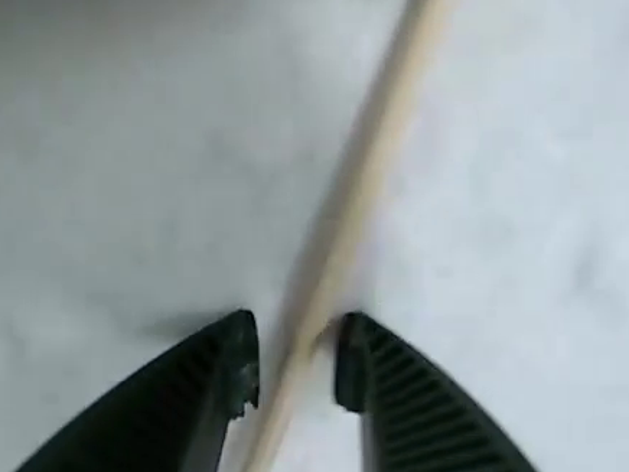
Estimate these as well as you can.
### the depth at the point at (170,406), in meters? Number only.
0.098

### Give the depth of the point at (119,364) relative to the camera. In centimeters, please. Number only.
12.6

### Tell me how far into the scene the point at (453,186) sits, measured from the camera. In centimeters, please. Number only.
11.5

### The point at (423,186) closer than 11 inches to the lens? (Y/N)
Y

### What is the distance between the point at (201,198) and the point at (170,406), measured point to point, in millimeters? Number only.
36

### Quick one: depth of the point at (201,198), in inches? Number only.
4.5

